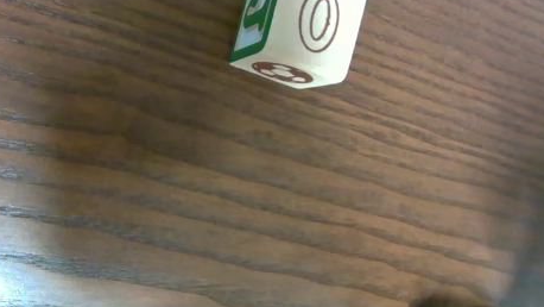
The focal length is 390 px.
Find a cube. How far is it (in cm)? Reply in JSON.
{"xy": [299, 20], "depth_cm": 11.6}
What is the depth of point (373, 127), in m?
0.17
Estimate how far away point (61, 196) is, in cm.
12.8
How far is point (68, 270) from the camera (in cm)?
13.3
